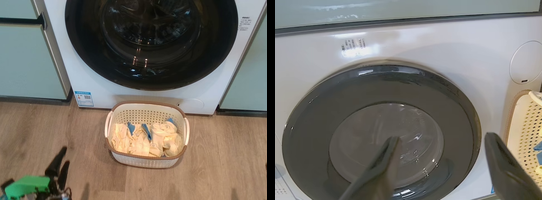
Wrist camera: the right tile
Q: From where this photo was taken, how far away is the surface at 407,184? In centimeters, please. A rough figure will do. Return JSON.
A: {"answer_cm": 62}
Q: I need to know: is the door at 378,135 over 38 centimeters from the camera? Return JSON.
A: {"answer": true}
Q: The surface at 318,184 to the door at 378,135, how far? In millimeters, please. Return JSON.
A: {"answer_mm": 192}
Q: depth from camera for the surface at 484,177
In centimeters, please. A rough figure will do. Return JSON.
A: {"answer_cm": 65}
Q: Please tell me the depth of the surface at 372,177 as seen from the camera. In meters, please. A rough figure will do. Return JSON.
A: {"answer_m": 0.08}
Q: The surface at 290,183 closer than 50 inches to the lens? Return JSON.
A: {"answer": true}
